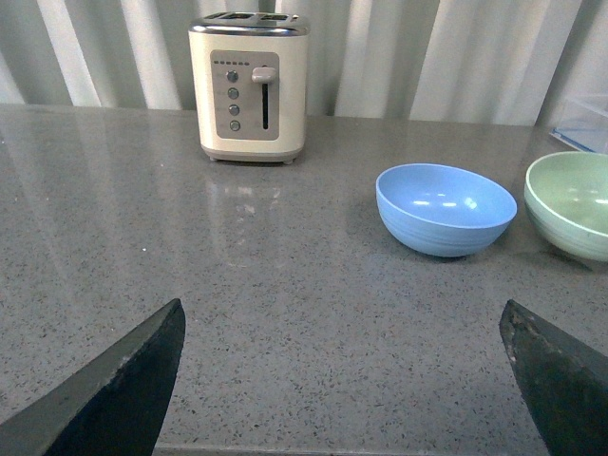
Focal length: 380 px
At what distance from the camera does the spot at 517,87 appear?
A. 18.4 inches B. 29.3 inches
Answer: B
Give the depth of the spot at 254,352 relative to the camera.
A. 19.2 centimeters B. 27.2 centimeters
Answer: B
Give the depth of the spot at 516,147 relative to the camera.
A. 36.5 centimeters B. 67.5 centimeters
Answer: B
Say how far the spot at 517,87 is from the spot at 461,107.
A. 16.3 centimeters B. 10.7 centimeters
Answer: B
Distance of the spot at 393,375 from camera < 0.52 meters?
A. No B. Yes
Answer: B
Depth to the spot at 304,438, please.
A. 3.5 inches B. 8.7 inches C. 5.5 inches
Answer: B
